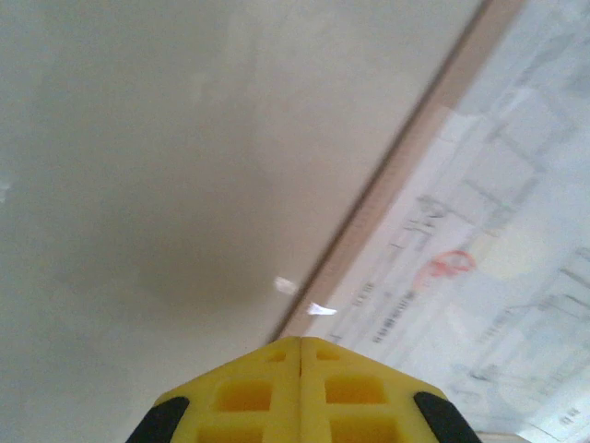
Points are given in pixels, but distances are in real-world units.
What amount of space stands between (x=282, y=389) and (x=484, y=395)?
15.3cm

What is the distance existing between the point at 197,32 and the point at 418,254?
0.085m

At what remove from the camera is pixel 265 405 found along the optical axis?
7.1 centimetres

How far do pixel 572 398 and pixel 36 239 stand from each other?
0.904 feet

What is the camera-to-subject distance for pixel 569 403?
8.44 inches

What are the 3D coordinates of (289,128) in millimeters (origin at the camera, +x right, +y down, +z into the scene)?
(-1, -20, 80)

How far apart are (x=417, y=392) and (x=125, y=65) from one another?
0.078 meters

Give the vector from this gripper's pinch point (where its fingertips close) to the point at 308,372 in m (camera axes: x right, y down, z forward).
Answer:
(0.001, -0.005, -0.022)

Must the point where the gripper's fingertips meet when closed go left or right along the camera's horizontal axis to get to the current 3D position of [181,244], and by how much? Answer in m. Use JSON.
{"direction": "left", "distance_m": 0.028}

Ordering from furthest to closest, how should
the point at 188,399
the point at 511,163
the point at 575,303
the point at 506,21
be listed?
the point at 575,303, the point at 511,163, the point at 506,21, the point at 188,399

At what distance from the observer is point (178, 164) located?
0.075 m

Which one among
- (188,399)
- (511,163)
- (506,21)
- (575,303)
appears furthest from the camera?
(575,303)

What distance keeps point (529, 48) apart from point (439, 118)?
2.9 centimetres

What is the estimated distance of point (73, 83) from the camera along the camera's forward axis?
0.205 feet

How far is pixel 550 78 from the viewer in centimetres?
9.8

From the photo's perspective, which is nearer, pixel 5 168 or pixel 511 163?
pixel 5 168

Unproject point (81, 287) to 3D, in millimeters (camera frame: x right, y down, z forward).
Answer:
(-48, 15, 80)

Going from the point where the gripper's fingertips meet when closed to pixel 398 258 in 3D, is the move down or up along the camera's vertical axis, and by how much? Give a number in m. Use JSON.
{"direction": "up", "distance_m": 0.023}

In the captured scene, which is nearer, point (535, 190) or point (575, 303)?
point (535, 190)

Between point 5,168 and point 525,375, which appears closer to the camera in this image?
point 5,168

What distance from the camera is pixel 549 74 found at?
0.097 meters

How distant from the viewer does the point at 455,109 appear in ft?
0.301

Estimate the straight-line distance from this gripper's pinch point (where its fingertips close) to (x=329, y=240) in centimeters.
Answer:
3.1

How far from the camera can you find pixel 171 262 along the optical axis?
3.34 inches

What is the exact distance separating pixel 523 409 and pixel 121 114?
23.8 centimetres

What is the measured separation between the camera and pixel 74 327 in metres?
0.084

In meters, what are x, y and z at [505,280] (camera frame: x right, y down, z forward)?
(0.079, 0.022, 0.135)
